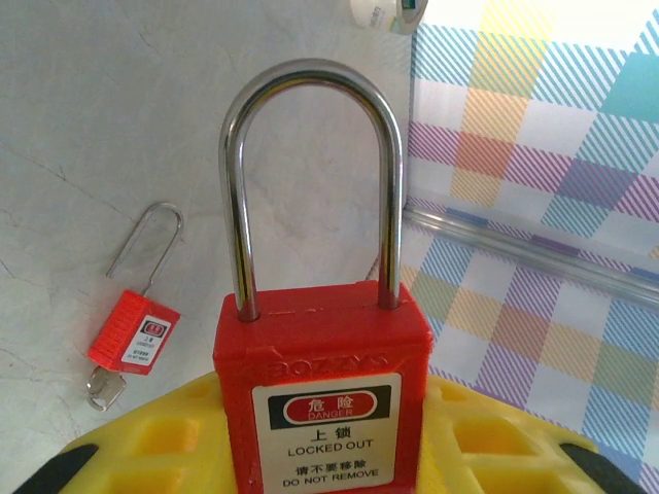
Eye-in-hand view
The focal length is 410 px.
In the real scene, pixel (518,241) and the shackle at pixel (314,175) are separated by 22 inches, point to point.
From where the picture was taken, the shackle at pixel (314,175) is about 17 inches away.
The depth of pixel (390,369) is 3 inches.
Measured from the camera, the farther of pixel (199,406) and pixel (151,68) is pixel (151,68).
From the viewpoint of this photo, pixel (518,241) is 32 inches away.
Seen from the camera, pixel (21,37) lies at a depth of 6 inches.
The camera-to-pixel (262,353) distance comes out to 3 inches.
